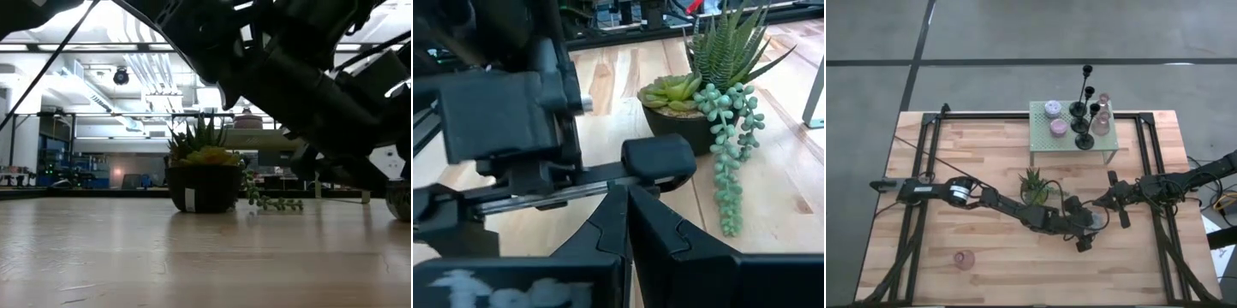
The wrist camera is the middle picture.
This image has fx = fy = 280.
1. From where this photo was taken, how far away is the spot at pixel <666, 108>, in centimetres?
23.5 cm
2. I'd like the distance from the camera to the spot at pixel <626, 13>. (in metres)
0.695 m
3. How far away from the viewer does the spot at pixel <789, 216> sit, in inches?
9.1 in
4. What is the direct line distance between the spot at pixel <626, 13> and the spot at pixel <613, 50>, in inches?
5.3 in
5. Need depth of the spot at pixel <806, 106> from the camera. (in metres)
0.314 m
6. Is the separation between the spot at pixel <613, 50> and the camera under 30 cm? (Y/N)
N
